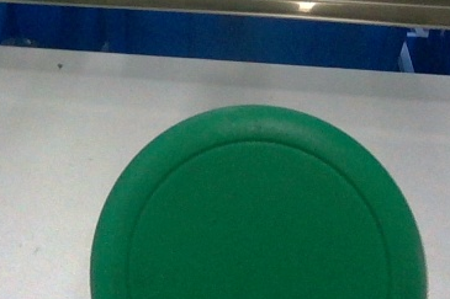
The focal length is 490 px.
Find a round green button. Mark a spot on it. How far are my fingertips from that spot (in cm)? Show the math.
Where the fingertips would meet: pixel (240, 218), depth ≈ 10.1 cm
Round green button: pixel (258, 262), depth ≈ 6.4 cm
Ahead = object depth - fingertip depth = 6.4 - 10.1 = -3.7 cm
Right of the fingertips ≈ -0.1 cm
Down from the fingertips ≈ -0.3 cm
Distance = sqrt(ahead^2 + right^2 + down^2) = sqrt((-3.7)^2 + (-0.1)^2 + (-0.3)^2) = 3.7 cm
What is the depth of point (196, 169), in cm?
6.6
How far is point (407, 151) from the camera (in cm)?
39.0
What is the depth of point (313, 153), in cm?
6.5
